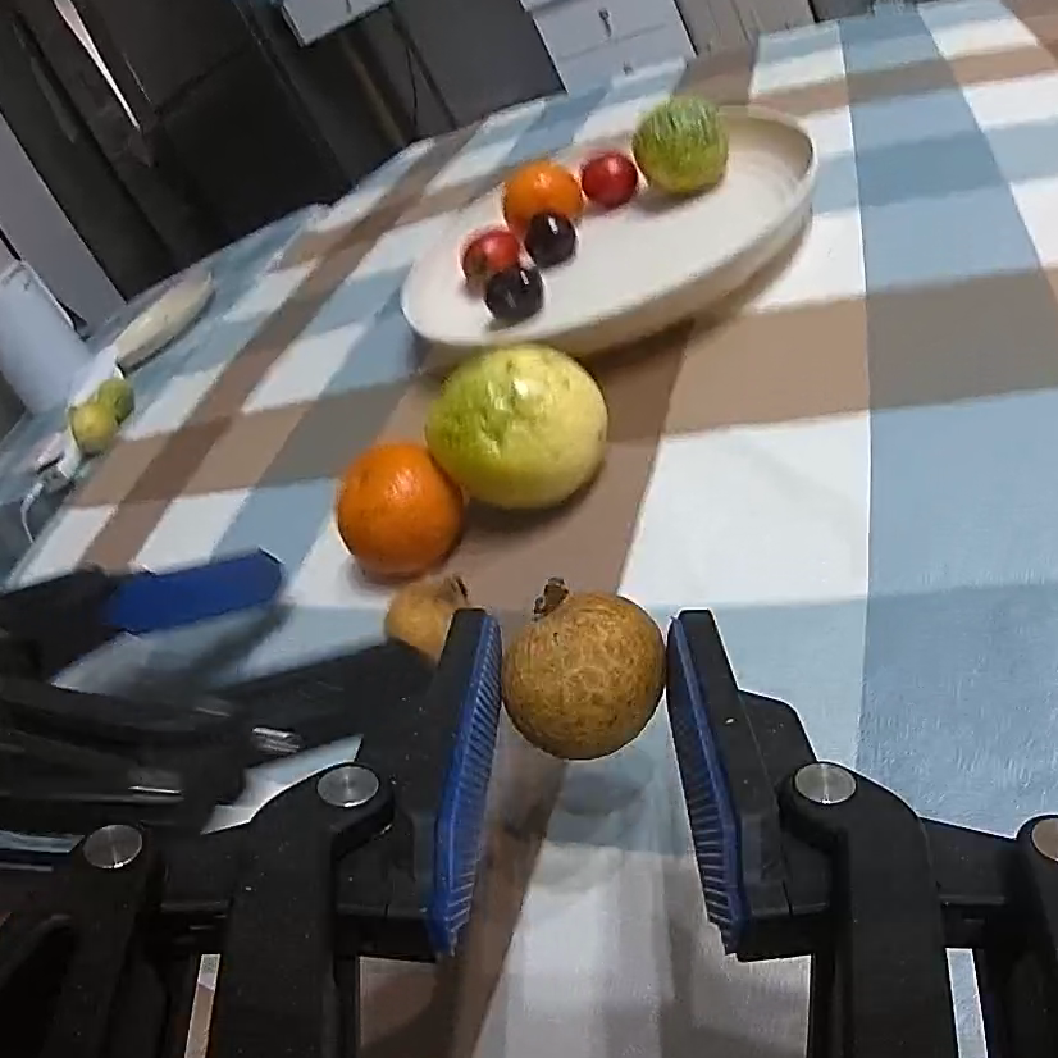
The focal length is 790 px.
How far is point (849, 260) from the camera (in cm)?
27.9
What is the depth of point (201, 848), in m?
0.07
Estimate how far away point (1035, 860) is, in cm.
6.1
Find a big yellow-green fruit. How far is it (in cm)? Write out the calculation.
Location: (518, 423)
Edge pixels: (425, 427), (606, 427)
Size in the image = 606 − 425 = 181 px
Actual size ≈ 5.3 cm
Distance from the camera = focal length × actual size / size in the image = 790 × 5.3 / 181 = 23.1 cm
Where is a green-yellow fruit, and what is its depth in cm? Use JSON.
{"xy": [682, 140], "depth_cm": 34.0}
